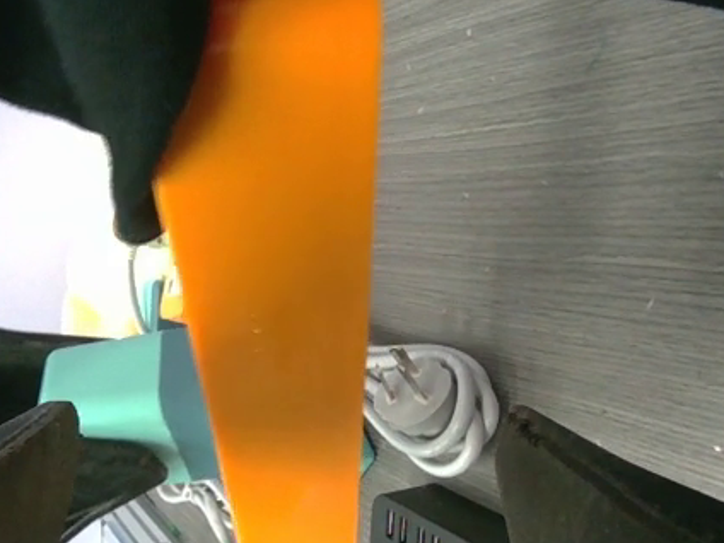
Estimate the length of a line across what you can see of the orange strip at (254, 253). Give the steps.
Actual size ~ 3.0 cm
Edge pixels: (173, 250), (369, 259)
Size in the image = sqrt((369 - 173)**2 + (259 - 250)**2) = 196 px
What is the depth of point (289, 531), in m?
0.184
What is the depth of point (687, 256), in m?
0.236
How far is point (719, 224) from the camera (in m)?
0.226
